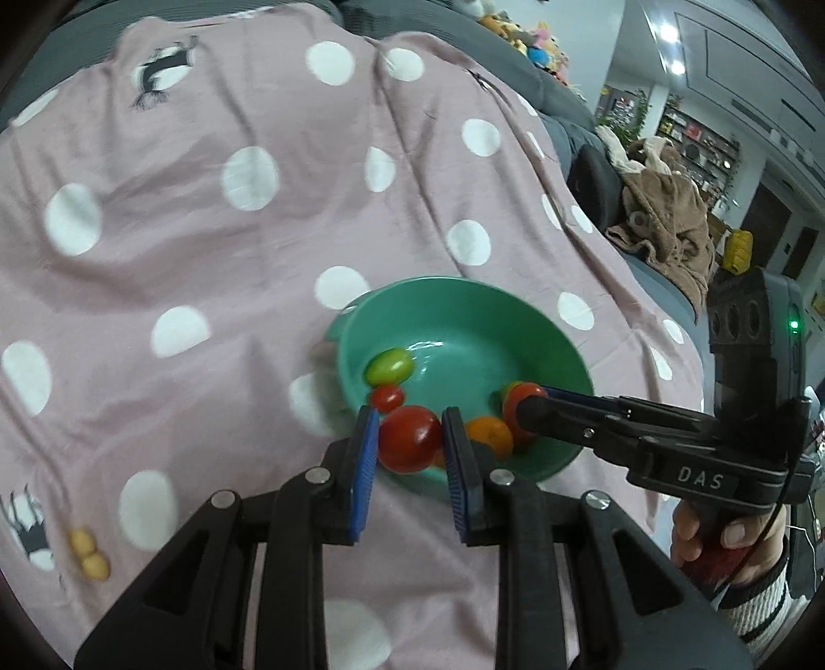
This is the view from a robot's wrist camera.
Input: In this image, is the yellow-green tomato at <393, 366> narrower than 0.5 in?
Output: no
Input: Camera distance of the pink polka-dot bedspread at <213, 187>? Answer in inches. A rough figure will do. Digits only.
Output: 10
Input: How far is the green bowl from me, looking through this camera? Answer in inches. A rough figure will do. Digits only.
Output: 13
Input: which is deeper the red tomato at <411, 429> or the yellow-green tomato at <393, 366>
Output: yellow-green tomato
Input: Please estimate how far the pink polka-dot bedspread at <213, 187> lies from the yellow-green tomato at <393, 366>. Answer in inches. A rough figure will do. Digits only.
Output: 10
